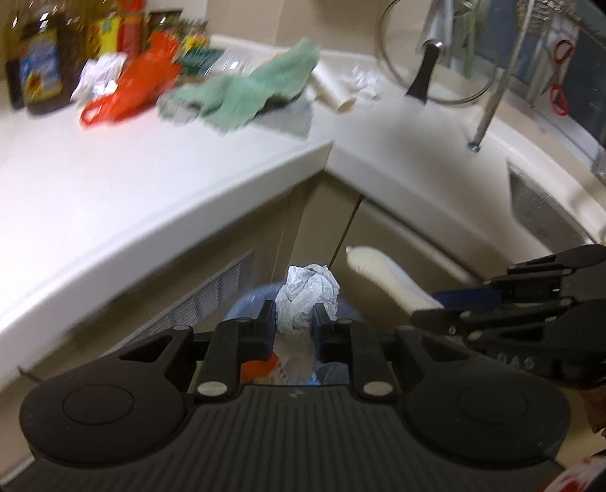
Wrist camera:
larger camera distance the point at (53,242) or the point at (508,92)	the point at (508,92)
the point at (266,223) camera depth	0.340 metres
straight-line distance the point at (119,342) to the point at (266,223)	0.219 metres
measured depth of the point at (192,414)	0.051 metres
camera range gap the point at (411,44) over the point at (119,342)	0.383 metres
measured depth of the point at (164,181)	0.199 metres
